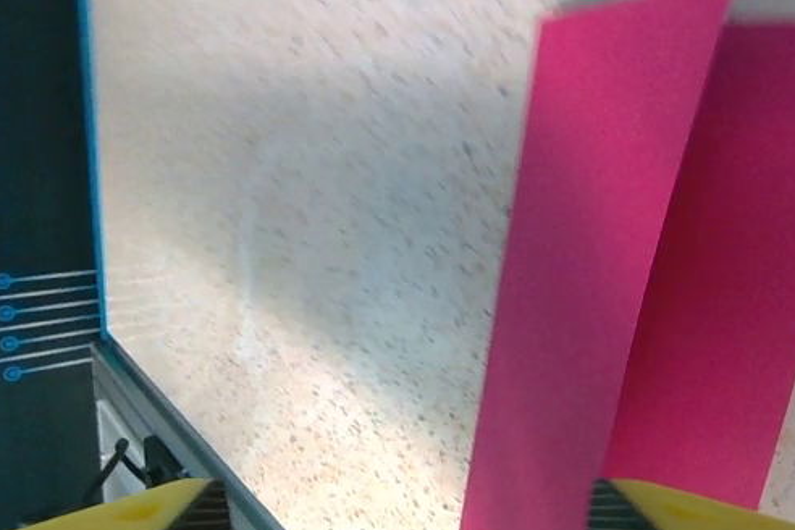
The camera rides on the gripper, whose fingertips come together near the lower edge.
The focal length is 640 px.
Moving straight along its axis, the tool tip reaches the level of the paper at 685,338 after 88 mm.
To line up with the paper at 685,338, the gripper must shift right.
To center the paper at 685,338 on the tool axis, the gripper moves 81 mm to the right and 25 mm down.
